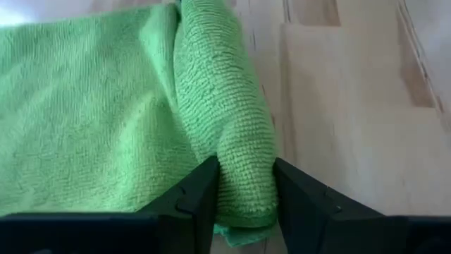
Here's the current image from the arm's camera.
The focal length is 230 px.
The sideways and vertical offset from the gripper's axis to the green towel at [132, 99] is 68 millimeters to the left and 25 millimeters up.
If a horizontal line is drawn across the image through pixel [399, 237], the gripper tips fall above it.
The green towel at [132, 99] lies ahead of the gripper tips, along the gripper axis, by 38 millimeters.
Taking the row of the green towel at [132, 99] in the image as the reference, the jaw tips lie below it.
